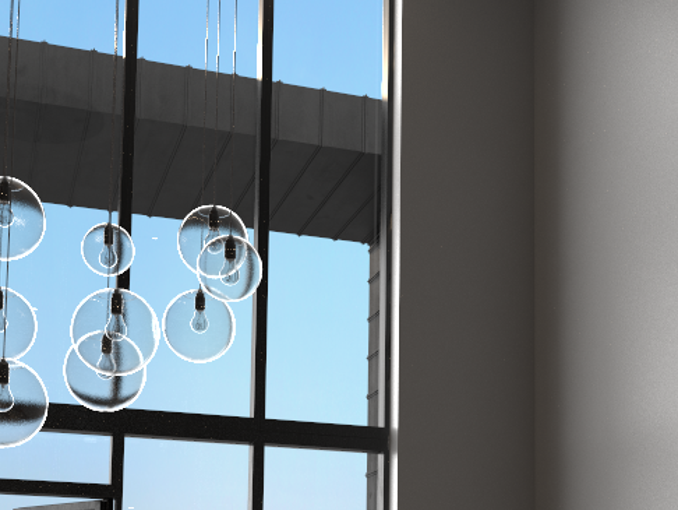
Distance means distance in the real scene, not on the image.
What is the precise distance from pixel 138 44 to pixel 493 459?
11.3 feet

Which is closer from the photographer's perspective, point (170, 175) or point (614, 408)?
point (614, 408)

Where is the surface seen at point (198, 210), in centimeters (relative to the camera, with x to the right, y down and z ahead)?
(-43, -13, 388)

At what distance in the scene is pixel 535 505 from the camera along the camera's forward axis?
25.6ft

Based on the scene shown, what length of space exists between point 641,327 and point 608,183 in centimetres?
102

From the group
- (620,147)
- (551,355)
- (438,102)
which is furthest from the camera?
(438,102)

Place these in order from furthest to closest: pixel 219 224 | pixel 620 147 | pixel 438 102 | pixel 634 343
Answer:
pixel 438 102
pixel 620 147
pixel 634 343
pixel 219 224

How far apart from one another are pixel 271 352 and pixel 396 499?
124cm

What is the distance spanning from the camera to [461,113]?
8474 millimetres

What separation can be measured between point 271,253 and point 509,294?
159cm

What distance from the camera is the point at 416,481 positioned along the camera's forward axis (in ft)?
25.0

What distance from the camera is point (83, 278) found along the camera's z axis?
25.2 ft

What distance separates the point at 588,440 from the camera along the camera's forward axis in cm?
722

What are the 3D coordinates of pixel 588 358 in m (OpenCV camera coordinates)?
(1.50, 0.61, 7.37)

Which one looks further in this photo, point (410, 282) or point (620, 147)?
point (410, 282)

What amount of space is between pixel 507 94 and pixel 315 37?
1328 mm

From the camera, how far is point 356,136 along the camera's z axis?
8.50 m

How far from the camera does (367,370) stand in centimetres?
803

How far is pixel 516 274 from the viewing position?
825cm

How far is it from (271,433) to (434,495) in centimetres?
110

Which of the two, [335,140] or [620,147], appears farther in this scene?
[335,140]

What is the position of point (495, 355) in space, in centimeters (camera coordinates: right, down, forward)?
(103, 64, 803)

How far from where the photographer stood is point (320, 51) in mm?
8611
